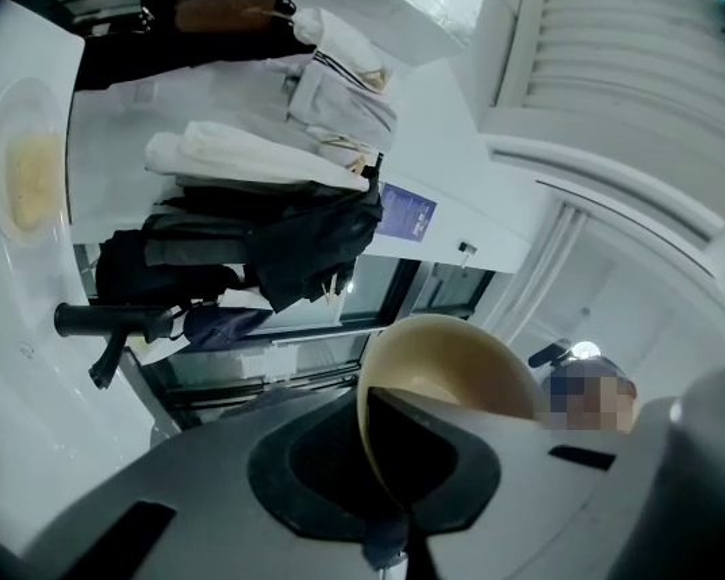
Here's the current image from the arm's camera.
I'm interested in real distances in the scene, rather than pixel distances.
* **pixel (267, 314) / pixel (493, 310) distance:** 3.7 m.
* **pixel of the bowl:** (460, 364)
